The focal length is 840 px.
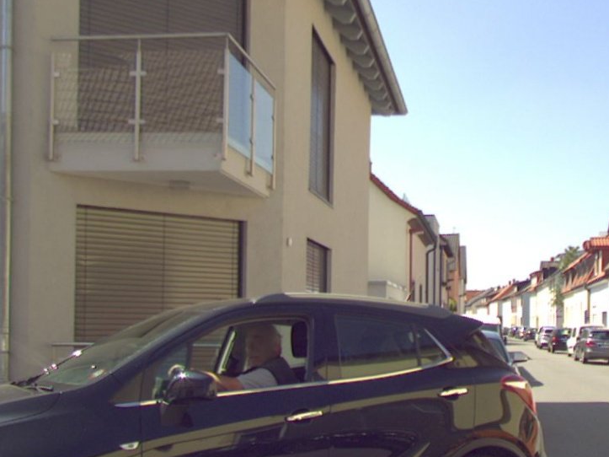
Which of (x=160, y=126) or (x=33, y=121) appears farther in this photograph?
(x=160, y=126)

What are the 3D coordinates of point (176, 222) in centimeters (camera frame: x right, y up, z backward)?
(-136, 5, -921)

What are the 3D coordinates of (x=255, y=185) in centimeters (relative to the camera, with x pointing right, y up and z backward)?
(-51, 44, -912)

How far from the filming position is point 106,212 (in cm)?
875

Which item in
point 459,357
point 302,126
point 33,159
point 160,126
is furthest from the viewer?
point 302,126

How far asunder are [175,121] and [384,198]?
16877mm

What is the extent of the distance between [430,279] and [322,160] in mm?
26964

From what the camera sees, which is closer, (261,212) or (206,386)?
(206,386)

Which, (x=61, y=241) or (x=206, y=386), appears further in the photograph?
(x=61, y=241)

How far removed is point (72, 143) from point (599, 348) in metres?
30.7

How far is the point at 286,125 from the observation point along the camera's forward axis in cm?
1011

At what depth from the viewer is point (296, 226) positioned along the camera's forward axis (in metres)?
10.6

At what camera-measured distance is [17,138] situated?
8.26 m

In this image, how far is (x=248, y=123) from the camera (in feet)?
31.7

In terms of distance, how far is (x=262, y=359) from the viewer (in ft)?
17.8

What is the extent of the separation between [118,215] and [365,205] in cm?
859

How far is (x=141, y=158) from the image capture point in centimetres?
825

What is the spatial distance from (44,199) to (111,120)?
44.5 inches

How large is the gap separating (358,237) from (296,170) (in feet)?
18.3

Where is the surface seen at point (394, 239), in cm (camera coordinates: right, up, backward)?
(276, -35, -2543)

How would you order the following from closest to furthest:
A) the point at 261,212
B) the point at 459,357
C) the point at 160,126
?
the point at 459,357 < the point at 160,126 < the point at 261,212

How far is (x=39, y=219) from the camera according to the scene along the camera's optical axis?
8229mm

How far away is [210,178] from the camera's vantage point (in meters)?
8.33
